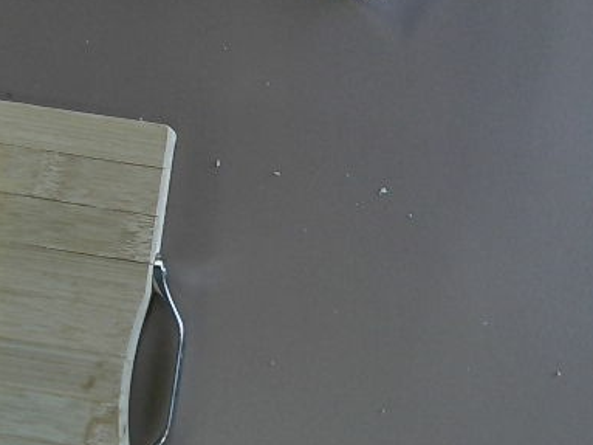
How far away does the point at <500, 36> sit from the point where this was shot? It's roughly 352 mm from the lens.
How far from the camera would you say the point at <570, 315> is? 350 mm, roughly.
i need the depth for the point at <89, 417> I'd estimate 329 mm.
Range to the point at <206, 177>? 348 mm.
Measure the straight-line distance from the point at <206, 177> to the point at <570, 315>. About 188 mm apart.
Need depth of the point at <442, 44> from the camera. The camera is 351 mm from the point at <442, 44>.
